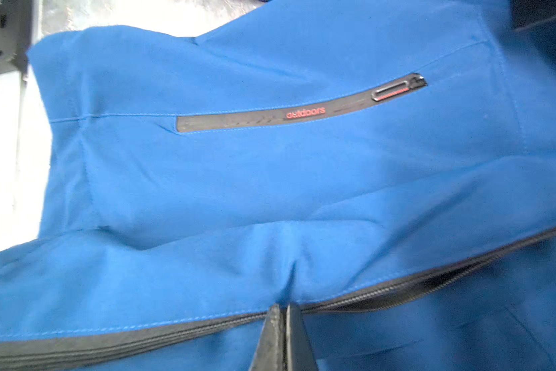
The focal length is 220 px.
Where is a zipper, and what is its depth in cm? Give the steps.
Pixel: (340, 106)
Opposite edges: (177, 131), (426, 85)
Size in the image = √((426 − 177)² + (131 − 85)²) = 253 px
True size ≈ 16.7 cm
Depth = focal length × true size / size in the image = 220 × 16.7 / 253 = 14.5 cm
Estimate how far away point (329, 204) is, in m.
0.124
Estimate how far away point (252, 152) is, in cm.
14.6
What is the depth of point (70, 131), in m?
0.156
